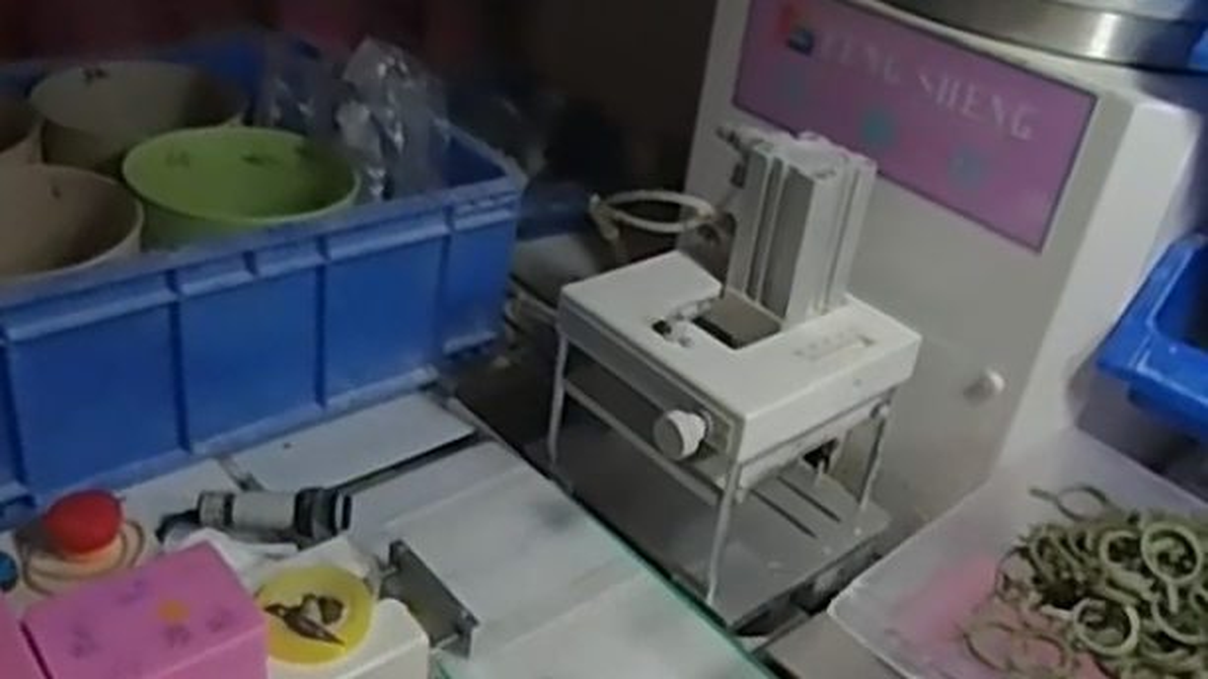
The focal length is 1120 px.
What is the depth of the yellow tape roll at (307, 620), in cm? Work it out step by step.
Opposite edges: (255, 599), (375, 599)
Actual size ≈ 4.8 cm
Apparent size = 375 - 255 = 120 px
Distance = focal length * actual size / apparent size = 1120 * 4.8 / 120 = 44.8 cm
